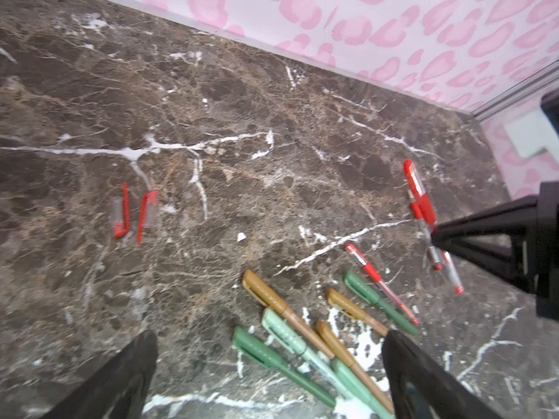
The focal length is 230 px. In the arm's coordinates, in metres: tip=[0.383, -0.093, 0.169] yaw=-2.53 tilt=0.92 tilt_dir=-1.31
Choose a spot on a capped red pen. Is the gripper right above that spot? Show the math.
Capped red pen: pixel (378, 279)
Where the gripper would land: (202, 322)
Gap right in the picture ≈ 0.234 m
Gap up in the picture ≈ 0.047 m
Picture right, in the arm's axes = (cos(yaw), sin(yaw)) = (cos(-2.53), sin(-2.53)) = (-0.819, -0.574)
Picture up, in the arm's axes = (-sin(yaw), cos(yaw)) = (0.574, -0.819)
Move = gap right × picture right + gap up × picture up = 0.234 × (-0.819, -0.574) + 0.047 × (0.574, -0.819) = (-0.165, -0.173) m
Target = tip + move = (0.383, -0.093) + (-0.165, -0.173) = (0.218, -0.266) m
Distance to move = √((-0.165)² + (-0.173)²) = 0.239 m
Lined up (within 0.02 m)? 0.239 ≥ 0.02, so no
